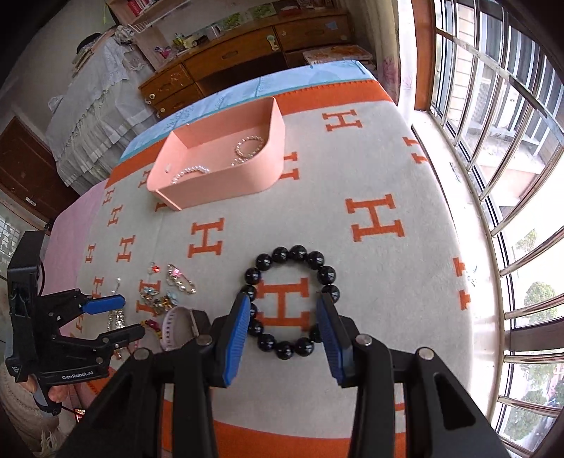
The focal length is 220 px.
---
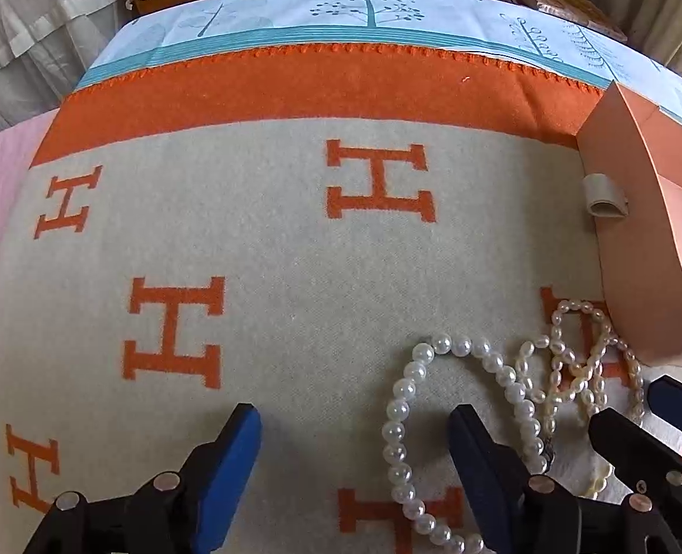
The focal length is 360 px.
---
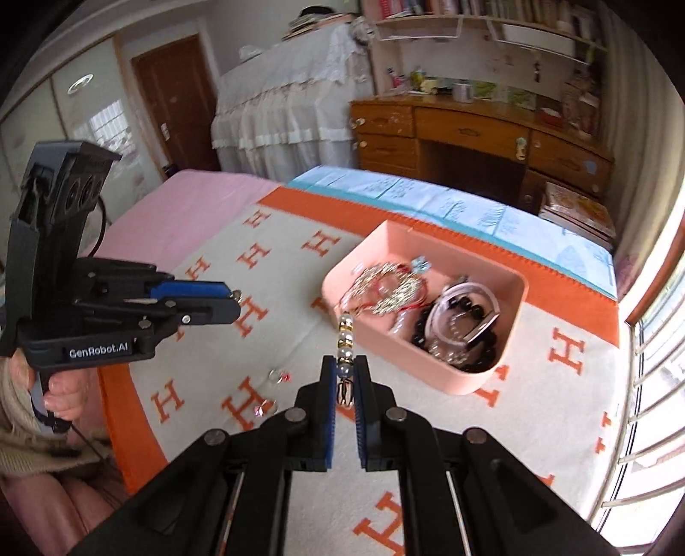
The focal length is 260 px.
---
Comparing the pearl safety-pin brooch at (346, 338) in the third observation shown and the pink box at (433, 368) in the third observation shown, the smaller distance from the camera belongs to the pearl safety-pin brooch.
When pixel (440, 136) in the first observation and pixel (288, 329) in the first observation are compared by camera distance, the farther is pixel (440, 136) in the first observation.
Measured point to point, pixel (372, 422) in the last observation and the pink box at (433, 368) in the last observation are 5 inches apart.
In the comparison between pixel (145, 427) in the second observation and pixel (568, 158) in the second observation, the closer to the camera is pixel (145, 427) in the second observation.
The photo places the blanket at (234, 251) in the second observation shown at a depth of 6 inches.
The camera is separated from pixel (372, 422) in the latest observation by 3 inches.
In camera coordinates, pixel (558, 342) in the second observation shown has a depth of 5 inches.
